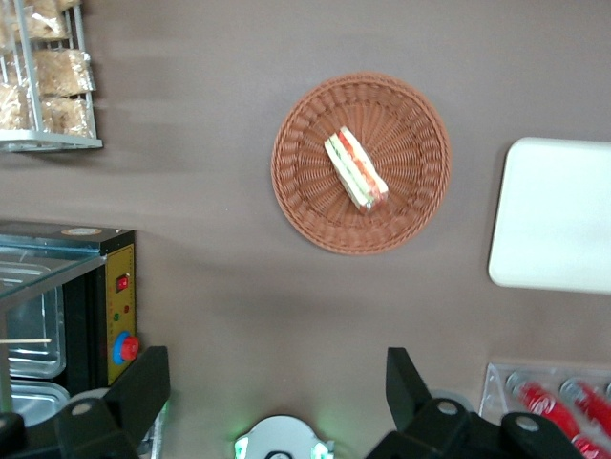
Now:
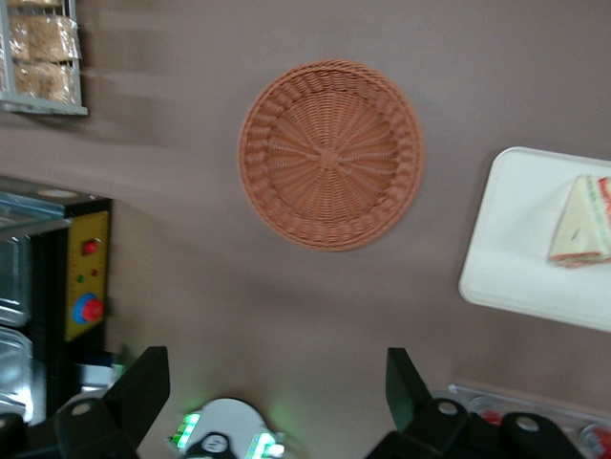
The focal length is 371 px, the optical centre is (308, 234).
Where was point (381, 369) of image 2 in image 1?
[423, 361]
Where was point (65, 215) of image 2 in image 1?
[101, 252]
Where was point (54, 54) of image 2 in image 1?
[66, 89]
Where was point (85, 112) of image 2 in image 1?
[100, 144]
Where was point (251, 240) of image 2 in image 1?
[286, 254]
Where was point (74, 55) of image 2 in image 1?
[89, 88]
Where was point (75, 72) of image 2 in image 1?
[89, 104]
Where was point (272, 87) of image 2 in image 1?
[302, 103]
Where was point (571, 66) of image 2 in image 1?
[566, 62]
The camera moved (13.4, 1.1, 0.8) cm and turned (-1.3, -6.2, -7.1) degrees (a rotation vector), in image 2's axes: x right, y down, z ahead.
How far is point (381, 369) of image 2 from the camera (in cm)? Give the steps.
Match in image 1: (423, 361)
Lens distortion: small
Corrected for the turn = (423, 361) rotated by (1.3, 6.2, 7.1) degrees = (451, 372)
Shift in x = 451 - 381 = 70 px
Pixels from centre = 451 - 308 = 143 px
Depth = (focal length × move right - pixels from centre × move ahead) / shift = (371 × 13.4 - 143 × 0.8) / 70 = (4971.4 - 114.4) / 70 = 4857 / 70 = 69.4 cm
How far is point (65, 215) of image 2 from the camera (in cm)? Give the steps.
Match in image 1: (101, 252)
Lens distortion: small
Corrected for the turn = (101, 252) rotated by (1.3, 6.2, 7.1) degrees = (151, 221)
Shift in x = 151 - 65 = 86 px
Pixels from centre = 151 - 308 = -157 px
Depth = (focal length × move right - pixels from centre × move ahead) / shift = (371 × 13.4 - (-157) × 0.8) / 86 = (4971.4 - (-125.6)) / 86 = 5097 / 86 = 59.3 cm
